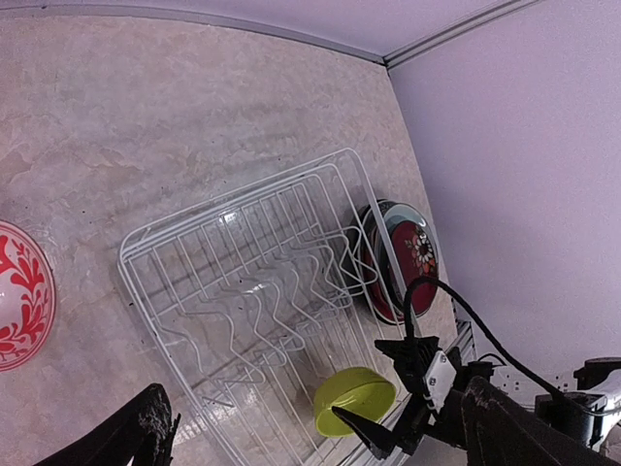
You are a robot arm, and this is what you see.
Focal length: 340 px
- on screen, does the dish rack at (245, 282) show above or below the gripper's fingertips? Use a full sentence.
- The dish rack at (245, 282) appears above the gripper's fingertips in the picture.
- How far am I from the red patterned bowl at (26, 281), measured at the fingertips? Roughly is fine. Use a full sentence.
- Measured at the fingertips, my distance to the red patterned bowl at (26, 281) is 27 cm.
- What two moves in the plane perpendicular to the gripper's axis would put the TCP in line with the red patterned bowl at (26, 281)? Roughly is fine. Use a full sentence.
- In the tool frame, pointing the fingers straight at the red patterned bowl at (26, 281) calls for a shift of 24 cm left and 4 cm down.
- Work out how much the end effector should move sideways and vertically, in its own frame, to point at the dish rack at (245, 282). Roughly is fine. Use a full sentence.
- The in-plane displacement from the gripper axis to the dish rack at (245, 282) amounts to 8 cm left and 15 cm down.
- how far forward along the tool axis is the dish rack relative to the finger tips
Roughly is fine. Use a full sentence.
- The along-axis distance from the fingertips to the dish rack works out to 28 cm.
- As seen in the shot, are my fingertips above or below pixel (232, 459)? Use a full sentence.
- In the shot, the fingertips are above pixel (232, 459).
